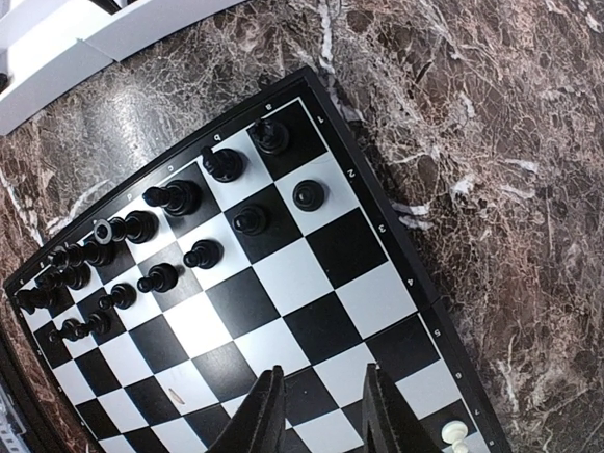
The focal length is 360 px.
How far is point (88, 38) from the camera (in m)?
0.163
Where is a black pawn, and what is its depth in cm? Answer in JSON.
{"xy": [206, 252], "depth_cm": 17.3}
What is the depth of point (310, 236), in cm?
17.9
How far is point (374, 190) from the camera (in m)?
0.179
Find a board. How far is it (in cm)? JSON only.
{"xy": [322, 296], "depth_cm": 17.9}
